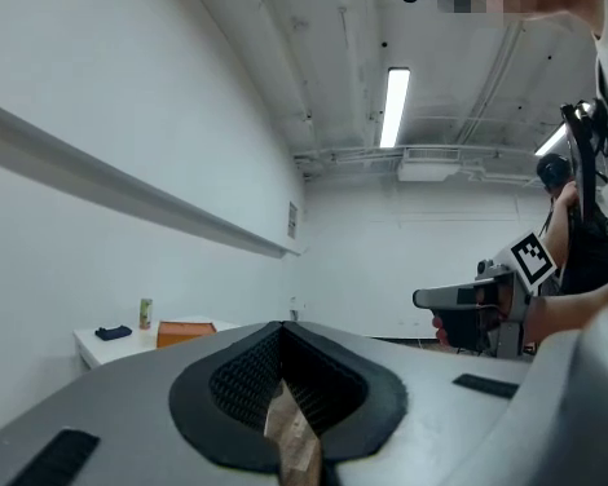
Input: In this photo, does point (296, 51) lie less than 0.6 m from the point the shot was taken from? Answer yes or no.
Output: No.
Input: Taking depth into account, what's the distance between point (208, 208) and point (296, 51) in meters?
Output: 1.92 m.
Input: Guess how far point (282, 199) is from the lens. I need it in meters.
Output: 2.68 m.
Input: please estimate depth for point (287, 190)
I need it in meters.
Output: 2.88 m.
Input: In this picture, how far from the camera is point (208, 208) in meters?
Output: 1.23 m.
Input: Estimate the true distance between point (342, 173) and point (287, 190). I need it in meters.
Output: 1.51 m.
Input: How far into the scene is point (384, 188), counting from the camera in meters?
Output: 3.59 m.
